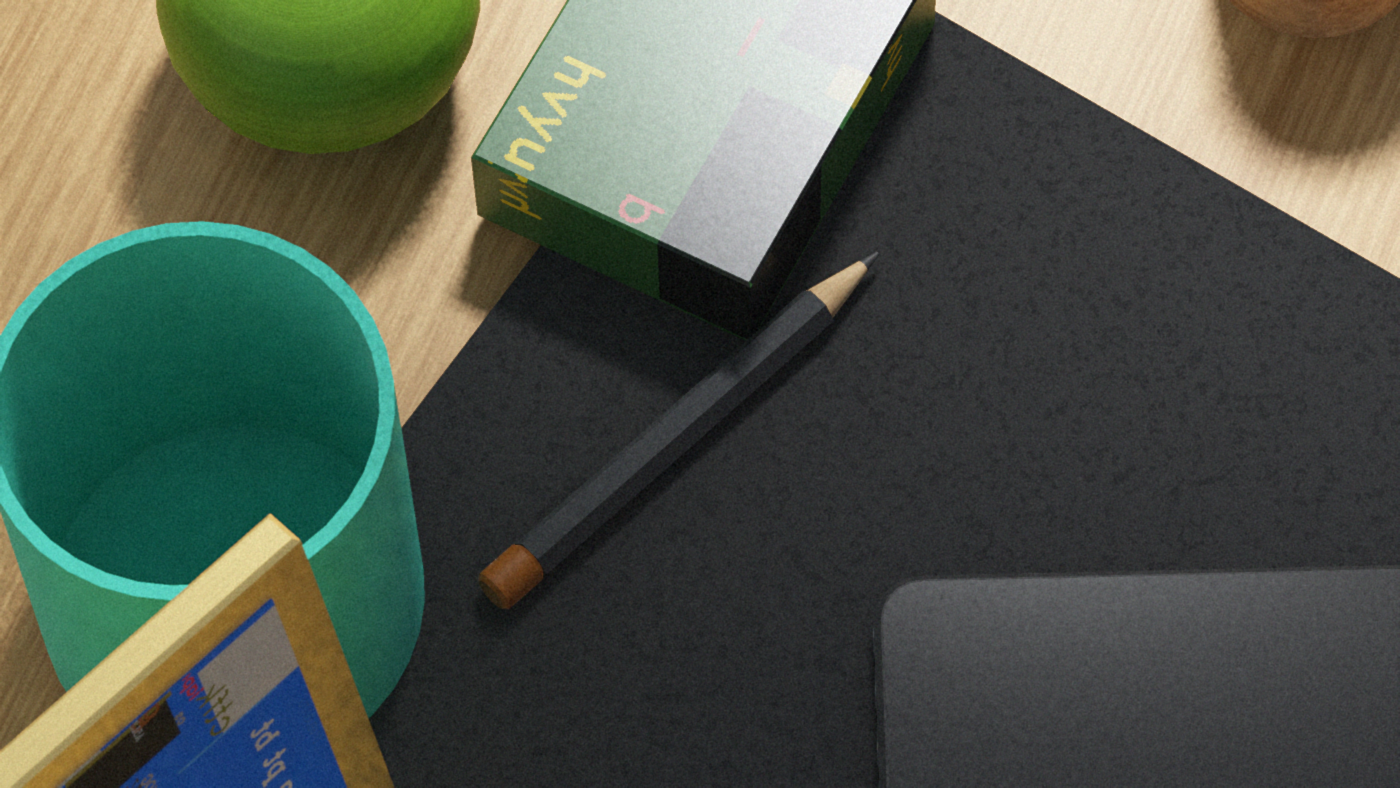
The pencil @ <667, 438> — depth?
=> 110.1cm
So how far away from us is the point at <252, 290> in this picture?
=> 104.5cm
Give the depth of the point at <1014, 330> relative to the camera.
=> 112.1cm
